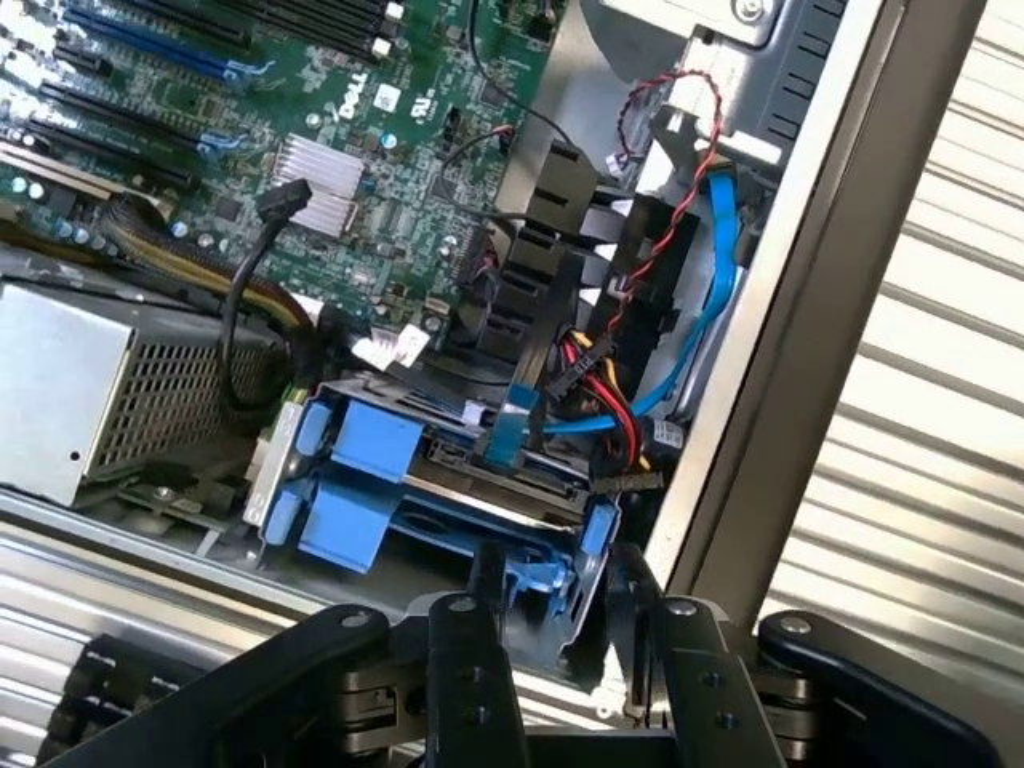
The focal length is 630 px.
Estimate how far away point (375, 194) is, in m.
0.351
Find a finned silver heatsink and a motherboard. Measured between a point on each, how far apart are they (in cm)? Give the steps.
Finned silver heatsink: pixel (332, 172), depth ≈ 33.9 cm
Motherboard: pixel (194, 104), depth ≈ 34.3 cm
Gap across the image ≈ 8.7 cm
Depth gap = 34.3 − 33.9 = 0.4 cm
Straight-line distance = √(gap across the image² + depth gap²) = √(8.7² + 0.4²) = 8.7 cm
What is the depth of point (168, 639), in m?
0.376
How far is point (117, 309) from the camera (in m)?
0.227
